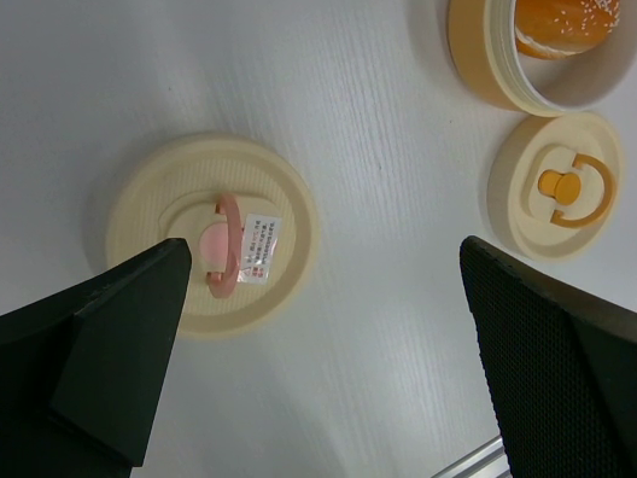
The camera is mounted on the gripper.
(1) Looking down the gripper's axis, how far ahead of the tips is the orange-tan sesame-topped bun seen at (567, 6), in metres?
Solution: 0.160m
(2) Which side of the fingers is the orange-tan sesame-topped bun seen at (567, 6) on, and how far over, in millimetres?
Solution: 134mm to the right
